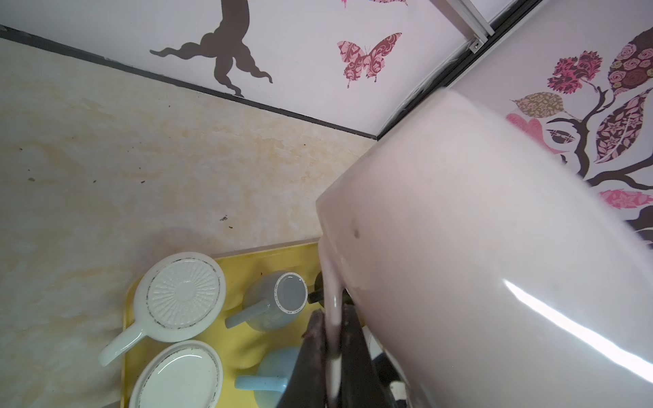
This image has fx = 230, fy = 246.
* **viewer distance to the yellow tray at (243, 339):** 35 cm
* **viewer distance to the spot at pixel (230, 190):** 45 cm
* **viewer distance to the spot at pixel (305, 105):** 70 cm
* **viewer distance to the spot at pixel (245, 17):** 47 cm
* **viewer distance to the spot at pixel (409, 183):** 6 cm
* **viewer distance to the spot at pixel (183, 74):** 51 cm
